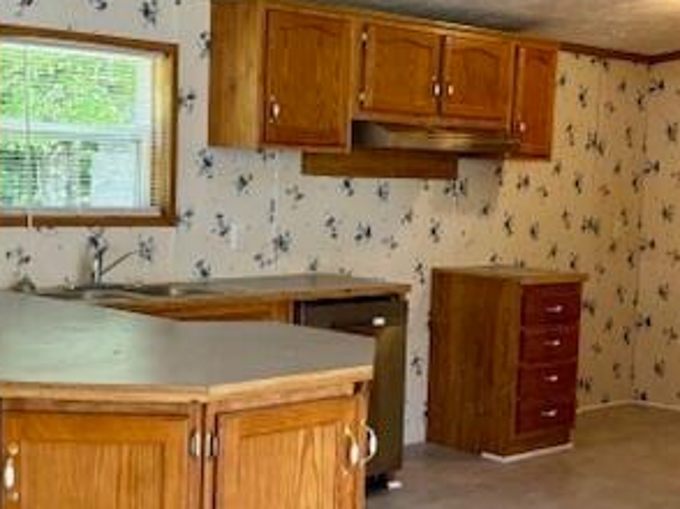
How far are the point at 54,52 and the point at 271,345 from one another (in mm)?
2213

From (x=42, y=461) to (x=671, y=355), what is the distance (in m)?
5.61

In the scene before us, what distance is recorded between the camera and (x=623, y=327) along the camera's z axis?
7465mm

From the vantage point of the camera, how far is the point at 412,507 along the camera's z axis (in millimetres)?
4946

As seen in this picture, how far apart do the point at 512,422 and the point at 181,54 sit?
7.85 ft

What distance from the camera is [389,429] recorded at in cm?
533

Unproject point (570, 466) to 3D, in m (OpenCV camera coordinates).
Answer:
(1.14, 1.04, 5.74)

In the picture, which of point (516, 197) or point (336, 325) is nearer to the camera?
point (336, 325)

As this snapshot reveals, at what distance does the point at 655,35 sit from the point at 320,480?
15.9 feet

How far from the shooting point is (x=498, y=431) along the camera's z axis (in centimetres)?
581

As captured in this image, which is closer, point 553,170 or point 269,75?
point 269,75

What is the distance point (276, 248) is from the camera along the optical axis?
17.8 ft

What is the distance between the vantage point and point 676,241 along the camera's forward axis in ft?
24.1

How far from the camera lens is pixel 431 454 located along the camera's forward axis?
5913 millimetres

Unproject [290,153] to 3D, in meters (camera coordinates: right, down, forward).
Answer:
(-0.23, -0.46, 5.44)

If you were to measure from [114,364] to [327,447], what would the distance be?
1.68 ft

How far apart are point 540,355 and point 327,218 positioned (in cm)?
128

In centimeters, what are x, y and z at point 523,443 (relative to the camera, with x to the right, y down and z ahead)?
(92, 95, 586)

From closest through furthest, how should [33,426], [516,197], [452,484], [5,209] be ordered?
1. [33,426]
2. [5,209]
3. [452,484]
4. [516,197]

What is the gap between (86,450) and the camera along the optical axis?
2.45 m

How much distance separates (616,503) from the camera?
509 cm

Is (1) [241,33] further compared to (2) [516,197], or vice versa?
(2) [516,197]

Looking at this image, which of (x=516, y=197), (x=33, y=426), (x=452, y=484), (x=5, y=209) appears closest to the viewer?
(x=33, y=426)
